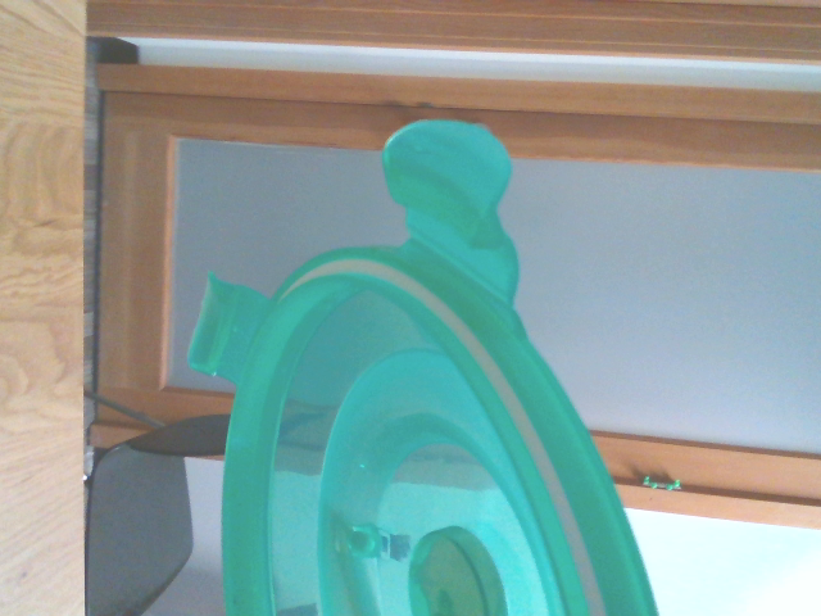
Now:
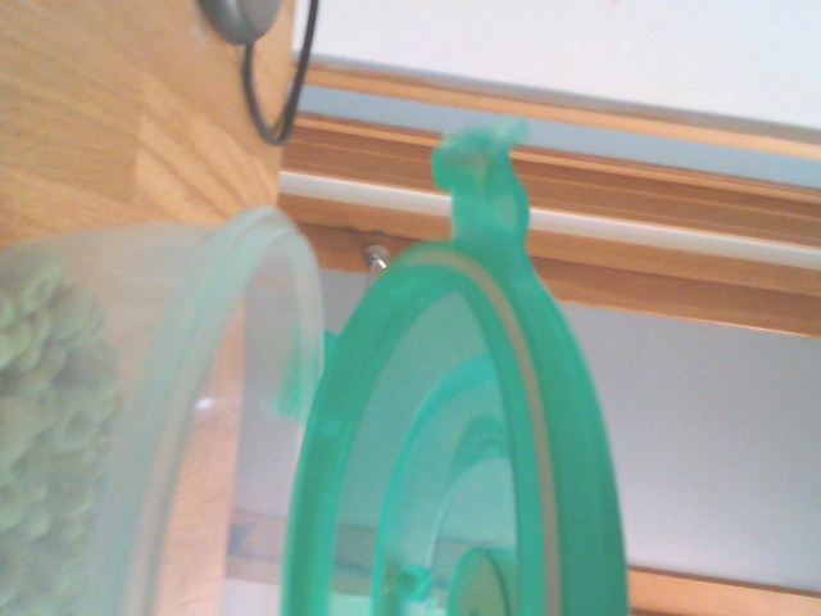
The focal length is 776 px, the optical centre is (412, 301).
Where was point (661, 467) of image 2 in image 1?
[737, 333]
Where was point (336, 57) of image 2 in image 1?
out of view
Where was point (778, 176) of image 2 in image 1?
out of view
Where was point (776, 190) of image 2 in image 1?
out of view
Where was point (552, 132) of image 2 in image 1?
out of view
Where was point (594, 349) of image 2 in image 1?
[658, 212]
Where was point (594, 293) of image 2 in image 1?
[656, 150]
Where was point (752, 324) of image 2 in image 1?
out of view
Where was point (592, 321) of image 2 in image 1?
[654, 181]
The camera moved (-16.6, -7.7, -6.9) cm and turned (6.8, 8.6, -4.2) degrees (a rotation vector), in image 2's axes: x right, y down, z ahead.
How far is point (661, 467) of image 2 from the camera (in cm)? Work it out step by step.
In image 1: (737, 333)
Lens distortion: small
Without the rotation = (737, 333) rotated by (-6.8, -8.6, 4.2) degrees = (604, 441)
Disparity in x = 604 - 661 = -57 px
Pixels from centre = 604 - 412 = 192 px
Depth = (focal length · move right - pixels from centre · move ahead) / disparity = (776 · (-16.6) - 192 · (-6.9)) / (-57) = (-12881.6 - (-1324.8)) / (-57) = -11556.8 / (-57) = 202.8 cm
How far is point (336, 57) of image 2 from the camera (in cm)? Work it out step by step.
In image 1: out of view, so can't triangulate
Estimated depth ≈ 85.4 cm
